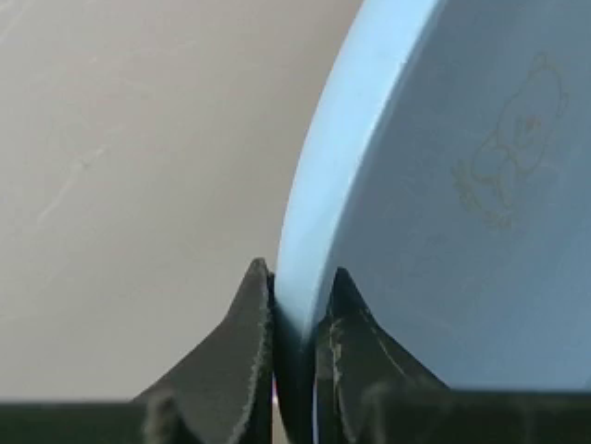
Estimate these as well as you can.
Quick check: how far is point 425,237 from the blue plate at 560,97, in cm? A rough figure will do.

5 cm

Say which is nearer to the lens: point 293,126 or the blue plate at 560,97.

The blue plate at 560,97

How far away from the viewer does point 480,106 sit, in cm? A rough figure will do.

16 cm

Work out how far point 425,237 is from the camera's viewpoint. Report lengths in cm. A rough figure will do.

17 cm

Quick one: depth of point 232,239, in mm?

526 mm

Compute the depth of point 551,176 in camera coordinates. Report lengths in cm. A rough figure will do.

20 cm

